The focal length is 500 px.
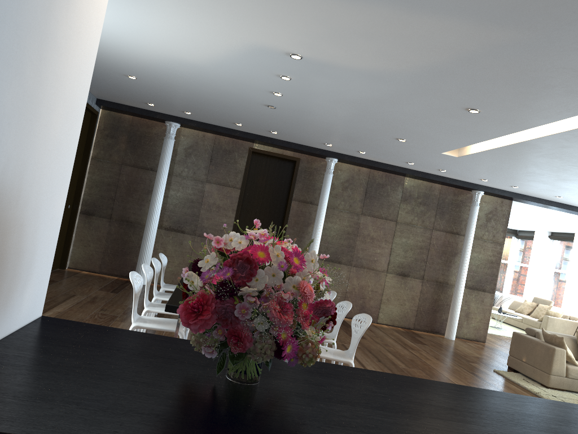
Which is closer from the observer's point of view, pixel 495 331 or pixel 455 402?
pixel 455 402

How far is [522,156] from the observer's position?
21.5 feet

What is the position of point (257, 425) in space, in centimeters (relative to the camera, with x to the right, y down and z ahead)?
(-8, 56, 135)

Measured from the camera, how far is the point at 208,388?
1.55 m

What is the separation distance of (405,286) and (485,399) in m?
7.83

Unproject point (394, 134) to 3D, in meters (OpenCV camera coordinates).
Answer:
(1.43, -1.11, 6.79)

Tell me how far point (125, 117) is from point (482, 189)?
6.76 meters

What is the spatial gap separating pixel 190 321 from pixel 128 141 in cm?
813

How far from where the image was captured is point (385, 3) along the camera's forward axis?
319 centimetres

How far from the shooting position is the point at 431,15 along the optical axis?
323cm

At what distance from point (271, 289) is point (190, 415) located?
0.44 meters

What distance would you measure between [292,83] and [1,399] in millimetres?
4610

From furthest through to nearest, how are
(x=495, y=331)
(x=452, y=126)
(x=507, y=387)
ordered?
1. (x=495, y=331)
2. (x=507, y=387)
3. (x=452, y=126)

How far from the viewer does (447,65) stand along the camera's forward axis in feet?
13.1

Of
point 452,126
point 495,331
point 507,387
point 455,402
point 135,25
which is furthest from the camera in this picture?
point 495,331

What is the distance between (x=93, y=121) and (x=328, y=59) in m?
5.74

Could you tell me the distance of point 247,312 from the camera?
1.50 m

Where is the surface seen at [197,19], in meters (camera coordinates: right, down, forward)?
(-0.75, -1.61, 4.09)

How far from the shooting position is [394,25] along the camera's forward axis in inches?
137

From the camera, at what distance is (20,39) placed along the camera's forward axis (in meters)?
1.33

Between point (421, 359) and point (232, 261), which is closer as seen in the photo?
point (232, 261)

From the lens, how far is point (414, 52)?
153 inches

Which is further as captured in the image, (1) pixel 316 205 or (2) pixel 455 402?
(1) pixel 316 205
